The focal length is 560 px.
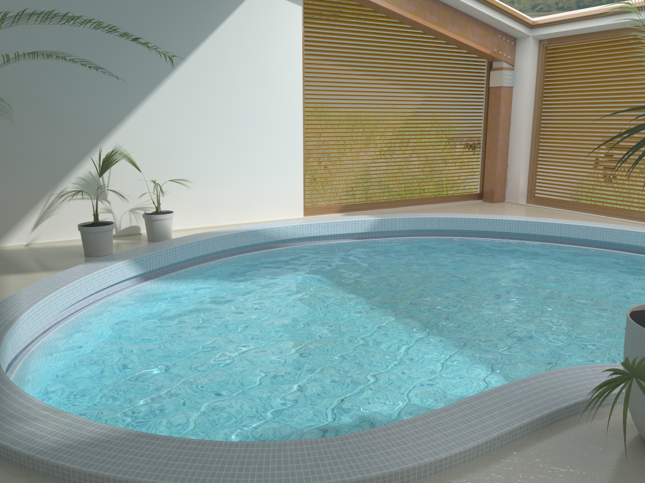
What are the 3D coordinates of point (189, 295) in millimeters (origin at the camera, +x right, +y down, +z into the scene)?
(-1430, 581, 6024)

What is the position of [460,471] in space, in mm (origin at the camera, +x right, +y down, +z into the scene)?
(639, 1072, 2594)

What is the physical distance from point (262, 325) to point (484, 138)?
7590 mm

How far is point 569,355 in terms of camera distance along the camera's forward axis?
4502 mm

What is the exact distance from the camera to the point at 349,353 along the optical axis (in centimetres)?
453

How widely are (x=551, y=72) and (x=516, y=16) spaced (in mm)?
1349

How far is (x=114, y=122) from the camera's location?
24.5ft

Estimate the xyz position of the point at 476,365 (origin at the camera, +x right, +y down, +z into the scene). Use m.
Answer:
(1.19, 0.96, 4.32)

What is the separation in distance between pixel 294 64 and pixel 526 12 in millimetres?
9058

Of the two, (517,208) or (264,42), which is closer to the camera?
(264,42)

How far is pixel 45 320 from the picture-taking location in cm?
485

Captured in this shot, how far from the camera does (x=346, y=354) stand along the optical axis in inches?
178

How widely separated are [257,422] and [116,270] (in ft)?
10.5

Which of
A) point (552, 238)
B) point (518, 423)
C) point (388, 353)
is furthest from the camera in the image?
point (552, 238)

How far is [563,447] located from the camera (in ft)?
9.15

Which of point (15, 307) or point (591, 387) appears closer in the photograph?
point (591, 387)

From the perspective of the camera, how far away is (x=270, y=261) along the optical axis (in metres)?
7.42

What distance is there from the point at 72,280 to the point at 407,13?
666 centimetres

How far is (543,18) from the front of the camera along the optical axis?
32.1ft

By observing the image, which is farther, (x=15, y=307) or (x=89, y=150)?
(x=89, y=150)

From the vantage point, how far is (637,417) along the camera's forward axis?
9.04ft

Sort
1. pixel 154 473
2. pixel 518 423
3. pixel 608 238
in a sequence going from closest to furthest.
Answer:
pixel 154 473 < pixel 518 423 < pixel 608 238

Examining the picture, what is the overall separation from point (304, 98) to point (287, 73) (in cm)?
55
